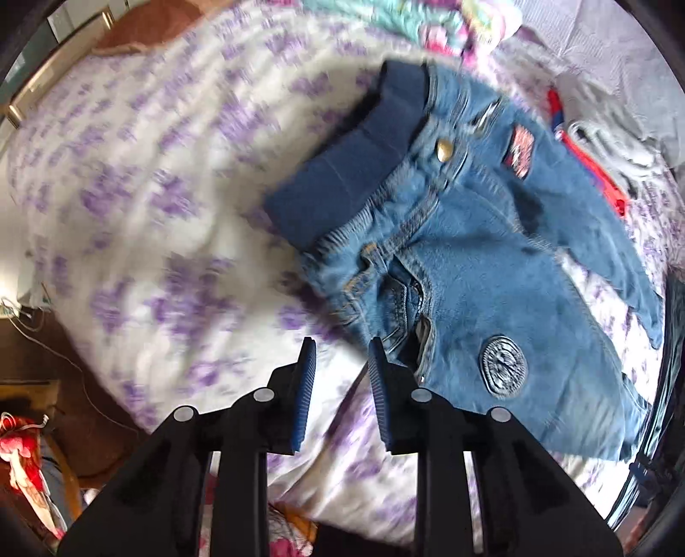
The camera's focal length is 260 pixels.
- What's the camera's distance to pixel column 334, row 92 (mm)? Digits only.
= 214
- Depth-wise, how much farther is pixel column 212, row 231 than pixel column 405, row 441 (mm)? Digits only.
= 108
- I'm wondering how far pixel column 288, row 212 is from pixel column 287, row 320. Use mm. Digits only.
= 66
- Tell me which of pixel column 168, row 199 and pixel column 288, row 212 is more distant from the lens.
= pixel column 168, row 199
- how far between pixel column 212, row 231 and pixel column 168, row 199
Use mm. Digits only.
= 55
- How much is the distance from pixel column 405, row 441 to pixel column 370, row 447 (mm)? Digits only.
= 112
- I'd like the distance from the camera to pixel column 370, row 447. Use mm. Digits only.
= 150
